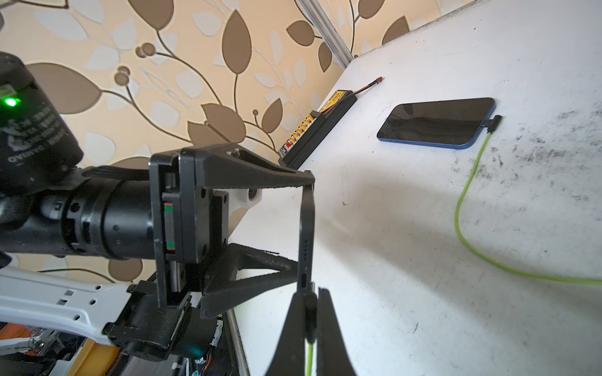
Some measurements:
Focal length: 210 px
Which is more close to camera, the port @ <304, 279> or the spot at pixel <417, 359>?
The port @ <304, 279>.
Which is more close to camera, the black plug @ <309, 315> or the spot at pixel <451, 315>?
The black plug @ <309, 315>.
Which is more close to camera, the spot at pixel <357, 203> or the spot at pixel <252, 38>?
The spot at pixel <357, 203>.
